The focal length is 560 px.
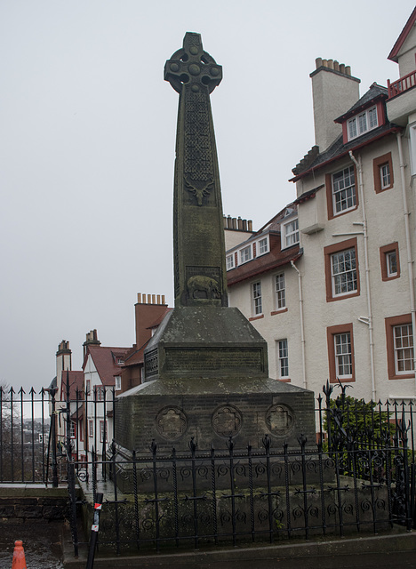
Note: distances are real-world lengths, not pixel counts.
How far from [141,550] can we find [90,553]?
3.60 feet

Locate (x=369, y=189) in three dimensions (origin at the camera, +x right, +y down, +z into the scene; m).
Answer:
(5.86, -3.44, 20.23)

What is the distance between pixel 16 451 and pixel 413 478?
35.1 m

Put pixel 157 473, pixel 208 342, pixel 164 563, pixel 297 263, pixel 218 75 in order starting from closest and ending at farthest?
pixel 164 563
pixel 157 473
pixel 208 342
pixel 218 75
pixel 297 263

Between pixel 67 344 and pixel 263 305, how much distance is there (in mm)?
34652

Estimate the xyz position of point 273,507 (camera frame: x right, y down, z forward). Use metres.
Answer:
(0.76, 2.57, 6.44)

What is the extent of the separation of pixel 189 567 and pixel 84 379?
4548cm

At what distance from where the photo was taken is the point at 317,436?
20828 mm

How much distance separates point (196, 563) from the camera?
5.68m

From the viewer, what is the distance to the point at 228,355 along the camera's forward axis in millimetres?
8195

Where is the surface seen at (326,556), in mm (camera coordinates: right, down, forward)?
(1276, 2921, 5992)

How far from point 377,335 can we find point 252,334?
12397mm

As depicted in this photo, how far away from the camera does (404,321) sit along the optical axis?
1856cm

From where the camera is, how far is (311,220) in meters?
22.8

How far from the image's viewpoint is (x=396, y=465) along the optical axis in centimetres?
715

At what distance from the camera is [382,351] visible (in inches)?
763

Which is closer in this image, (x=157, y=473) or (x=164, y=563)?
(x=164, y=563)

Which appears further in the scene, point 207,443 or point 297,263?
point 297,263

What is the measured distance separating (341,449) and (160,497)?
2.85m

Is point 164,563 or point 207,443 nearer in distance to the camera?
point 164,563

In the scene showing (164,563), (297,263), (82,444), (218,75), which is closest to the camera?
(164,563)

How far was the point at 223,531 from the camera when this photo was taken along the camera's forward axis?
6.28 metres

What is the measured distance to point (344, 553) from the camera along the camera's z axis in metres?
6.05
